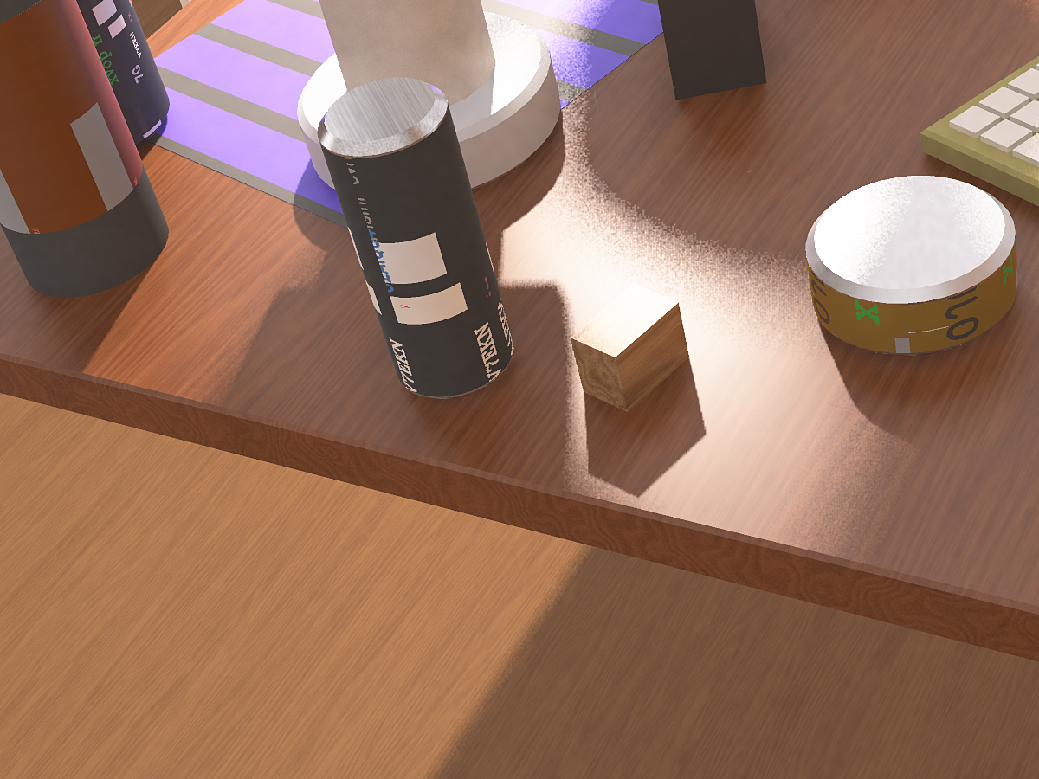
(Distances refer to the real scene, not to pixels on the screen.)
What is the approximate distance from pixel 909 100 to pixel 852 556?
30.1cm

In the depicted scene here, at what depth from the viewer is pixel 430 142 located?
0.720m

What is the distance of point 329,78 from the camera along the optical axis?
3.149 feet

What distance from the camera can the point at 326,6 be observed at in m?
0.893

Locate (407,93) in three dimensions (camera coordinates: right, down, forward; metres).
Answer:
(-0.044, -0.118, 0.736)

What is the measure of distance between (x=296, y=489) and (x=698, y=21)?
3.398 ft

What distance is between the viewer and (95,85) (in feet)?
2.870

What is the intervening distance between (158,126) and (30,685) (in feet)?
2.826

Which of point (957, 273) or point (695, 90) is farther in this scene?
point (695, 90)

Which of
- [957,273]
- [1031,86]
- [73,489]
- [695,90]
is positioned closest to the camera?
[957,273]

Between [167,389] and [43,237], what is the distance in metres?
0.113

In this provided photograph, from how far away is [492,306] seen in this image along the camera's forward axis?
0.781 metres

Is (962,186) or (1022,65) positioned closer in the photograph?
(962,186)

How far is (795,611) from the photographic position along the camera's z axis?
5.253ft

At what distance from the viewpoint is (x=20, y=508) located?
1927mm

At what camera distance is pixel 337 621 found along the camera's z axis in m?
1.707

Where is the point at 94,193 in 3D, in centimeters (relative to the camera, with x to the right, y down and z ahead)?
(-20.3, -9.4, 88.9)
